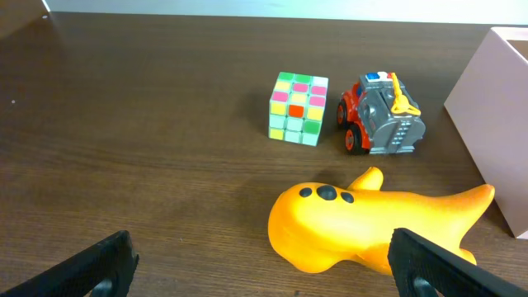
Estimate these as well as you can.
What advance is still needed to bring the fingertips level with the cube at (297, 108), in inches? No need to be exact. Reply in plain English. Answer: For the fingertips to be even with the cube at (297, 108), the arm must advance 8 inches.
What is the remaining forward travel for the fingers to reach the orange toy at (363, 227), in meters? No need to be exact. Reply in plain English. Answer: The approach depth from the fingertips to the orange toy at (363, 227) is about 0.06 meters.
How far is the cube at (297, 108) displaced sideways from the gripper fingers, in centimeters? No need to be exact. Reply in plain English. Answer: In the left-right direction, the cube at (297, 108) is displaced from the claw by 3 centimeters to the right.
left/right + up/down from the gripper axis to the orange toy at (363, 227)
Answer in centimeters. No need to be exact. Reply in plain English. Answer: To line the gripper up with the orange toy at (363, 227) in its own frame, it should move 6 centimeters to the right and 5 centimeters down.
